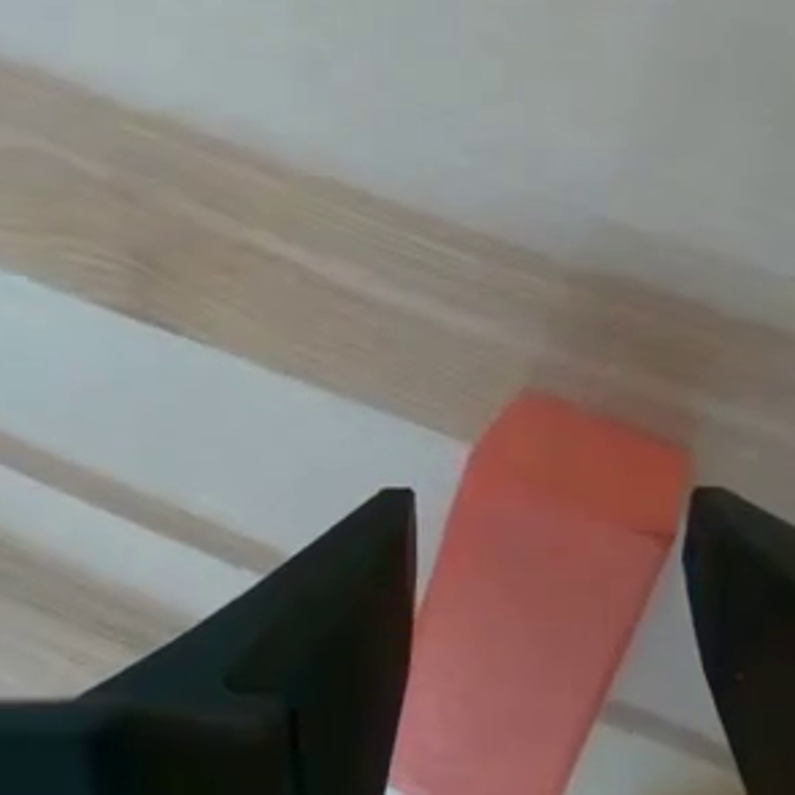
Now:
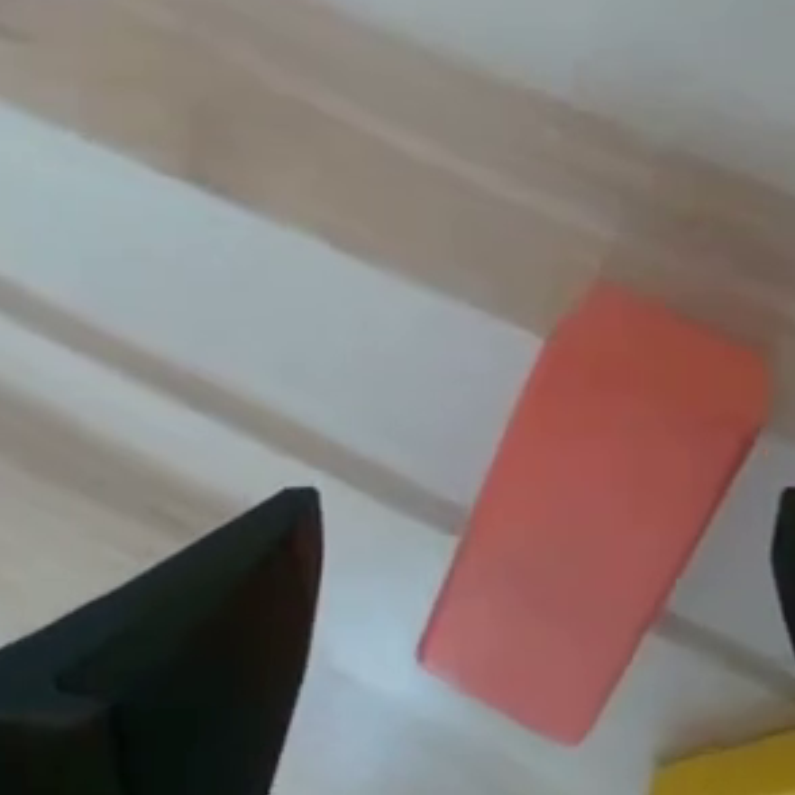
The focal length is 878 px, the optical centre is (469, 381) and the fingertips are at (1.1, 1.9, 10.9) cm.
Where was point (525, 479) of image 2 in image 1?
[461, 591]
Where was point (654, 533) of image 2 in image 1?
[591, 629]
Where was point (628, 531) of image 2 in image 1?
[560, 635]
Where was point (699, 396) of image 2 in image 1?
[613, 504]
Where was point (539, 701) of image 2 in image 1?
out of view
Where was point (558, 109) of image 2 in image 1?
[472, 237]
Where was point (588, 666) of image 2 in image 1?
[539, 764]
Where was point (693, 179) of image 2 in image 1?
[605, 296]
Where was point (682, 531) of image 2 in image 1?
[617, 625]
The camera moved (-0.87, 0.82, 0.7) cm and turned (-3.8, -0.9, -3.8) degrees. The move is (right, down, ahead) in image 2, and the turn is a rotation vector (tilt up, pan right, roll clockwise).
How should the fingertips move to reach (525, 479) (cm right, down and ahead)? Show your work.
Match in image 1: (461, 591)
Lens distortion: small
With the camera's turn undone = (461, 591) rotated by (3.8, 0.9, 3.8) degrees = (463, 530)
Shift in x = 463 - 525 = -62 px
Pixels from centre = 463 - 469 = -6 px
Depth = (focal length * move right - pixels from centre * move ahead) / shift = (878 * (-0.87) - (-6) * 0.7) / (-62) = (-763.86 - (-4.2)) / (-62) = -759.66 / (-62) = 12.3 cm
Right of the camera = (x - centre x) * depth / focal length = (525 - 469) * 12.3 / 878 = 0.8 cm
Down from the camera = (y - centre y) * depth / focal length = (479 - 381) * 12.3 / 878 = 1.4 cm
From the fingertips = (right, down, depth) - fingertips = (0.8, 1.4, 12.3) - (1.1, 1.9, 10.9) = (-0.3, -0.5, 1.4) cm
Would the fingertips close on that exact spot? maybe
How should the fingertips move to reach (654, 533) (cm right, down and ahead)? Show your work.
Match in image 1: (591, 629)
Lens distortion: small
With the camera's turn undone = (591, 629) rotated by (3.8, 0.9, 3.8) degrees = (588, 576)
Shift in x = 588 - 654 = -66 px
Pixels from centre = 588 - 469 = 119 px
Depth = (focal length * move right - pixels from centre * move ahead) / shift = (878 * (-0.87) - 119 * 0.7) / (-66) = (-763.86 - 83.3) / (-66) = -847.16 / (-66) = 12.8 cm
Right of the camera = (x - centre x) * depth / focal length = (654 - 469) * 12.8 / 878 = 2.7 cm
Down from the camera = (y - centre y) * depth / focal length = (533 - 381) * 12.8 / 878 = 2.2 cm
From the fingertips = (right, down, depth) - fingertips = (2.7, 2.2, 12.8) - (1.1, 1.9, 10.9) = (1.6, 0.3, 1.9) cm
Would the fingertips close on that exact spot? no
